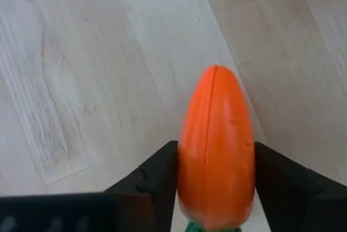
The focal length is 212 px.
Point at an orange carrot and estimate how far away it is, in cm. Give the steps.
Location: (216, 140)
Edge pixels: (178, 148), (253, 148)
Span in pixels = 253 − 178 = 75 px
Physical span ≈ 3.4 cm
Distance = focal length × physical span ÷ span in pixels = 212 × 3.4 ÷ 75 = 9.6 cm
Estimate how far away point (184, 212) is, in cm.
9.6
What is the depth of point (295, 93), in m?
0.112
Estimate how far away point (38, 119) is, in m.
0.135
